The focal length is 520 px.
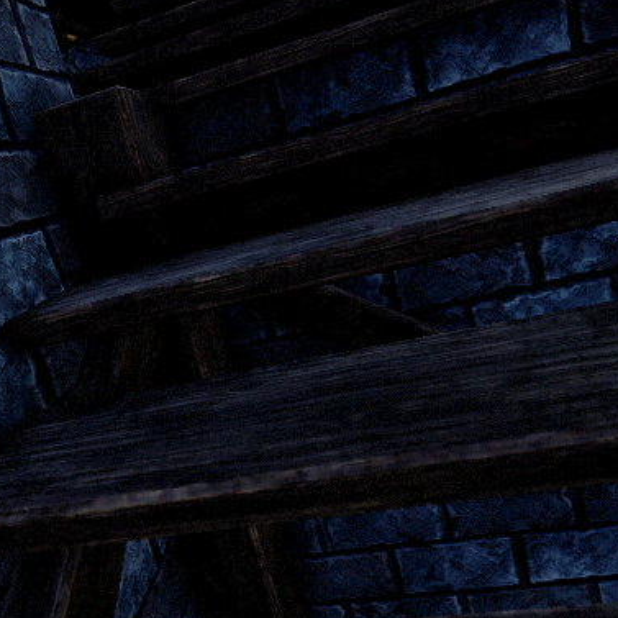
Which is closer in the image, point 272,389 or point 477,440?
point 477,440

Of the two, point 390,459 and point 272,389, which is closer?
point 390,459

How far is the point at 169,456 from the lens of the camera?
72 centimetres

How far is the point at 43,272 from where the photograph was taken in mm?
1115

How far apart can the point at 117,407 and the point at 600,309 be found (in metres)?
0.81

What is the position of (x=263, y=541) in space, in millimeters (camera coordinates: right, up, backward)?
(-140, -641, -1533)

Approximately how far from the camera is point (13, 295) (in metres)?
1.00

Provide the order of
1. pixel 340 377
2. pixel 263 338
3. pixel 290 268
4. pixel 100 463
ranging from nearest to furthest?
pixel 100 463, pixel 340 377, pixel 290 268, pixel 263 338

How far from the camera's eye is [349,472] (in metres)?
0.62

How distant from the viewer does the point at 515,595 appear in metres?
1.82

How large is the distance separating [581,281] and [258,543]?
3.67 ft

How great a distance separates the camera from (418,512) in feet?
5.73

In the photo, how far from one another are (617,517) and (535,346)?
3.94ft

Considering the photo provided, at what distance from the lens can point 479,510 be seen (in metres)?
1.73

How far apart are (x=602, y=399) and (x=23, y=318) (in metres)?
0.93

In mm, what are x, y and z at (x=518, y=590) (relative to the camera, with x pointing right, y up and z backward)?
(627, -855, -1811)

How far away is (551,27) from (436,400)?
42.7 inches

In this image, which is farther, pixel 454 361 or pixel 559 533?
pixel 559 533

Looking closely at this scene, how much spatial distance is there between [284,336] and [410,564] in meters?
0.85

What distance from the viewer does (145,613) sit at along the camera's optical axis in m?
1.30

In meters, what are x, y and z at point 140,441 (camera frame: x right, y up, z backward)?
(-0.26, -0.20, -0.78)

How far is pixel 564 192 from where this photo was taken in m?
0.84

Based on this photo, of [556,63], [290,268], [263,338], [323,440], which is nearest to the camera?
[323,440]
